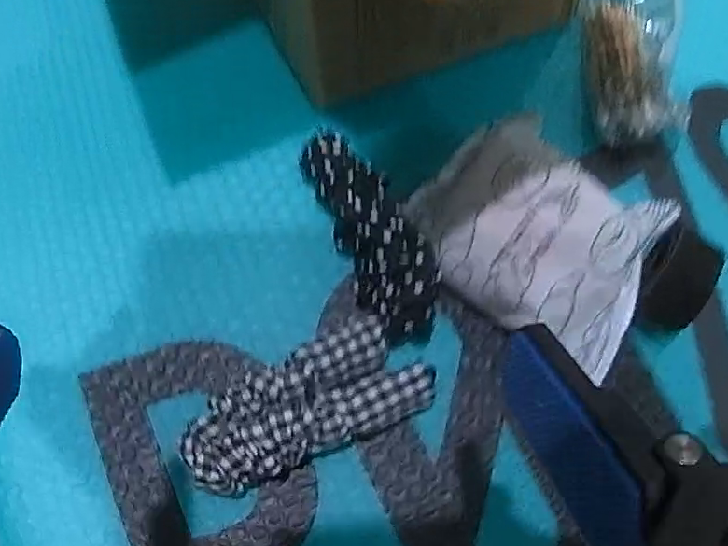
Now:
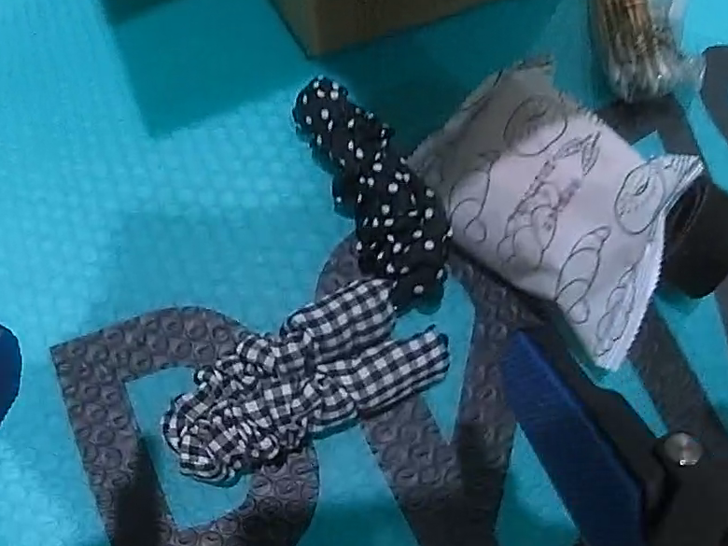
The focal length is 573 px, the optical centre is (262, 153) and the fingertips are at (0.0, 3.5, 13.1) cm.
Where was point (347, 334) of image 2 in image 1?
[344, 366]
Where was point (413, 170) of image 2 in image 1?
[407, 217]
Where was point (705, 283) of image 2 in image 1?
[677, 320]
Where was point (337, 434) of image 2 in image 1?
[334, 454]
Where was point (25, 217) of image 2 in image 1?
[55, 256]
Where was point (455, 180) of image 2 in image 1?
[445, 227]
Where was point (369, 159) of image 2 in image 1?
[366, 208]
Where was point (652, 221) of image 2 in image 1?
[627, 264]
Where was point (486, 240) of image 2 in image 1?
[472, 282]
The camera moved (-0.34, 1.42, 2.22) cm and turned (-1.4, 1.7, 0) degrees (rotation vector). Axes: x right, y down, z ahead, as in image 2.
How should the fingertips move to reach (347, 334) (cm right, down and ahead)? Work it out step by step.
Same point in image 1: (344, 366)
Lens distortion: too large to triangulate
Depth by eye ~ 17.7 cm
Right of the camera ~ 2.7 cm
Down from the camera ~ 5.9 cm
From the fingertips = (right, down, depth) - fingertips = (2.7, 5.9, 17.7) - (0.0, 3.5, 13.1) = (2.7, 2.4, 4.6) cm
Between the fingers? no
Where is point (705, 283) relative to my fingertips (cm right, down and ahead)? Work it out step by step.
Same point in image 1: (677, 320)
Lens distortion: too large to triangulate
Depth by eye ~ 15.9 cm
Right of the camera ~ 16.2 cm
Down from the camera ~ 4.8 cm
From the fingertips = (right, down, depth) - fingertips = (16.2, 4.8, 15.9) - (0.0, 3.5, 13.1) = (16.2, 1.3, 2.8) cm
Between the fingers? no
